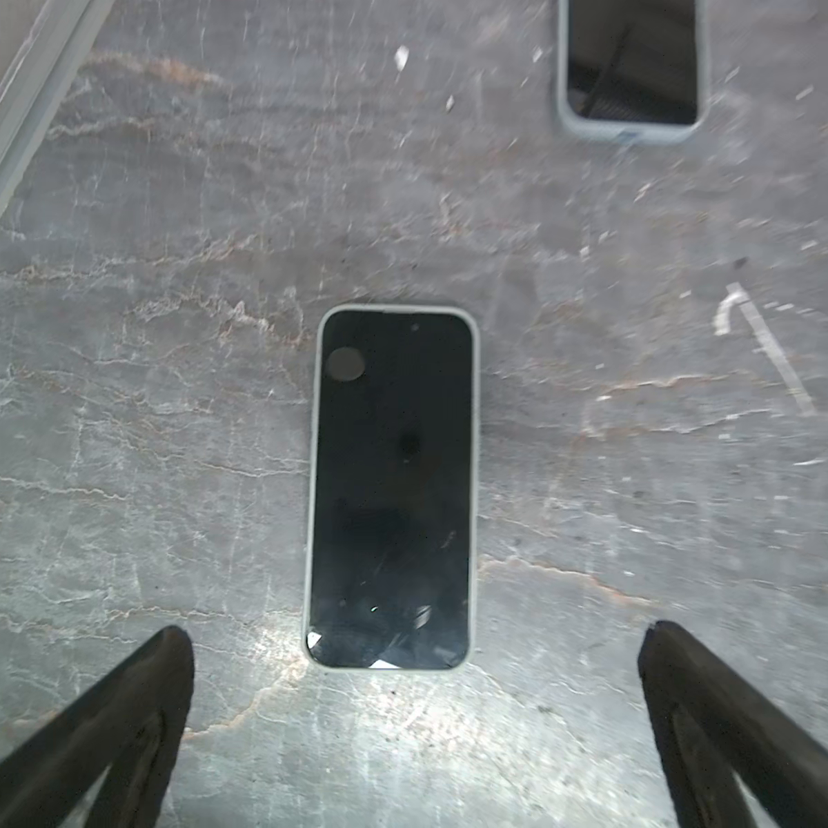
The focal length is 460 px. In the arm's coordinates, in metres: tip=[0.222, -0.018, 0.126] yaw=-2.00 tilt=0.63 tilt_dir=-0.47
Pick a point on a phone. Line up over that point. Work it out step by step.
Phone: pixel (390, 567)
Spot straight below the gripper: (407, 562)
Offset right in the picture ≈ -0.007 m
Offset up in the picture ≈ -0.002 m
Picture right, in the arm's axes = (cos(yaw), sin(yaw)) = (cos(-2.00), sin(-2.00)) = (-0.416, -0.909)
Picture up, in the arm's axes = (-sin(yaw), cos(yaw)) = (0.909, -0.416)
Move = offset right · picture right + offset up · picture up = -0.007 · (-0.416, -0.909) + (-0.002) · (0.909, -0.416) = (0.001, 0.007) m
Target = tip + move = (0.222, -0.018) + (0.001, 0.007) = (0.223, -0.011) m
Distance to move = √(0.001² + 0.007²) = 0.007 m
Lined up before moving (within 0.02 m)? 0.007 < 0.02, so yes
